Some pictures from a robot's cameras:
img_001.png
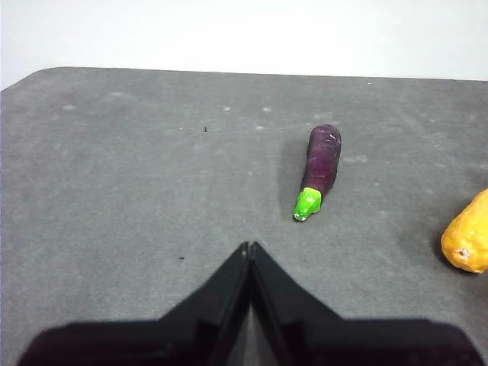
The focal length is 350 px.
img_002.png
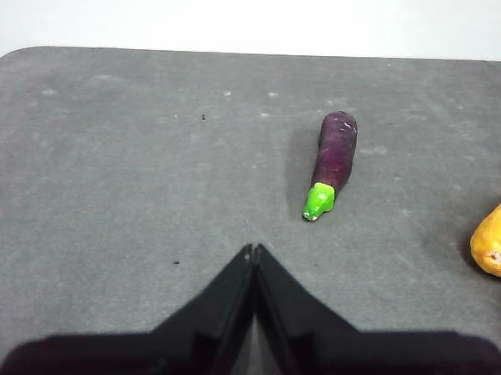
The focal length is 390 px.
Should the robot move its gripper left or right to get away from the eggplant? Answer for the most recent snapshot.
left
